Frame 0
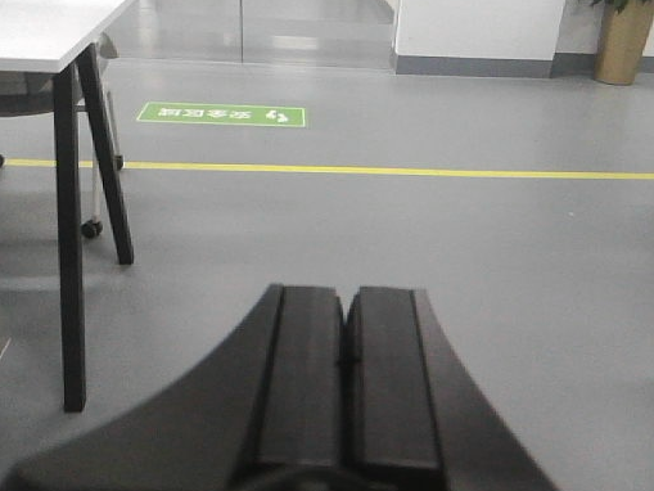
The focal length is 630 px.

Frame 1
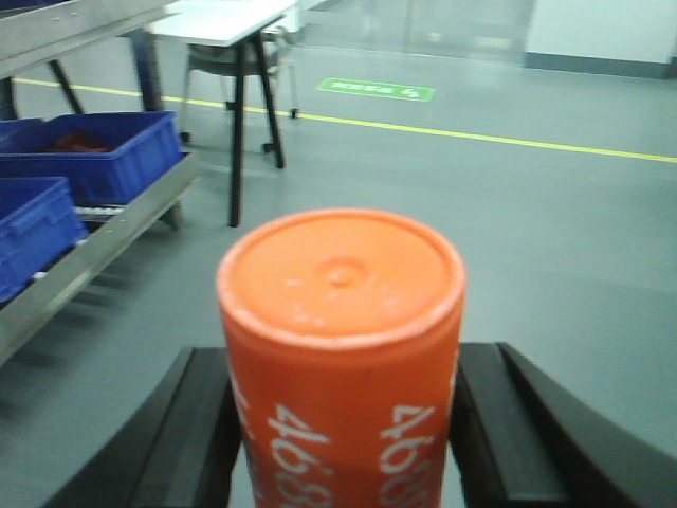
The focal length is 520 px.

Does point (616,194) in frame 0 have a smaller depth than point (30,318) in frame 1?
Nope
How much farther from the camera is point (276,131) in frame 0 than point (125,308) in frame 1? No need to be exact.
1.1 m
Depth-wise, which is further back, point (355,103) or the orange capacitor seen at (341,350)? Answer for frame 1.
Point (355,103)
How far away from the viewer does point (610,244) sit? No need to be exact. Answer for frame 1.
2.0 m
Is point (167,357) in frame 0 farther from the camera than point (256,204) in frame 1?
Nope
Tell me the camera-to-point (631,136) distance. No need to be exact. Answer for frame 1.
2.9 m
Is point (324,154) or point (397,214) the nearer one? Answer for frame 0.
Point (397,214)
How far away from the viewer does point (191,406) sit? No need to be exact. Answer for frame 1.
0.1 m
